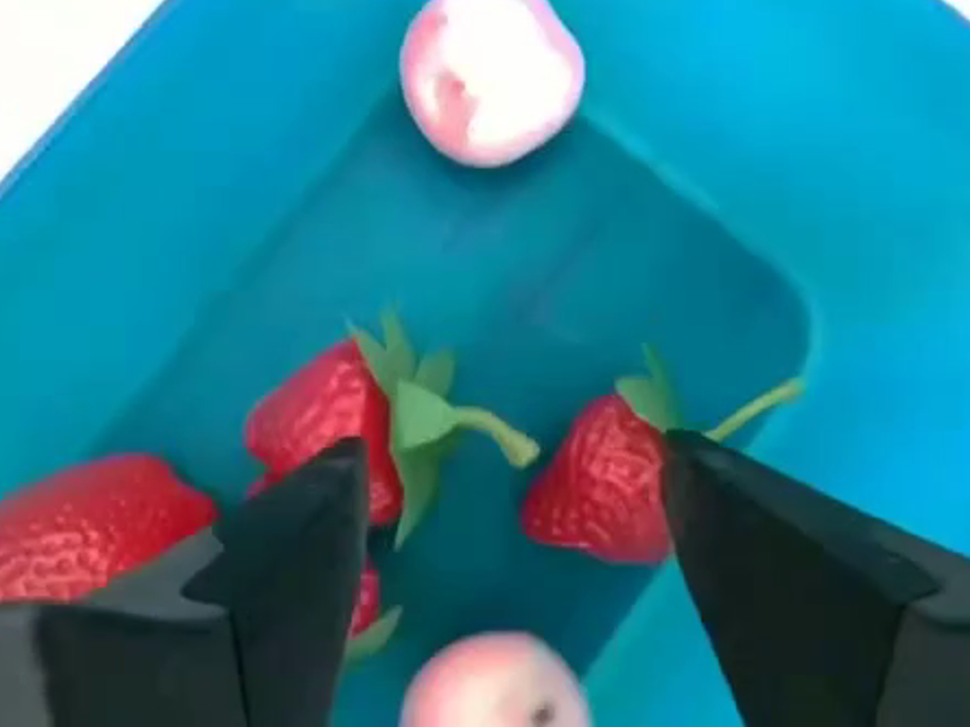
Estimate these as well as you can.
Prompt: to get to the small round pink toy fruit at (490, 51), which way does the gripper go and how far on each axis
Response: 0.3 cm to the left; 6.1 cm up; 3.5 cm forward.

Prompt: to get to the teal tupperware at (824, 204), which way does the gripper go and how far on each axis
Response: 6.1 cm to the right; 3.5 cm up; 3.6 cm forward.

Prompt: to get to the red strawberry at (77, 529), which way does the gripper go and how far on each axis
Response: 6.7 cm to the left; 0.9 cm down; 0.5 cm back.

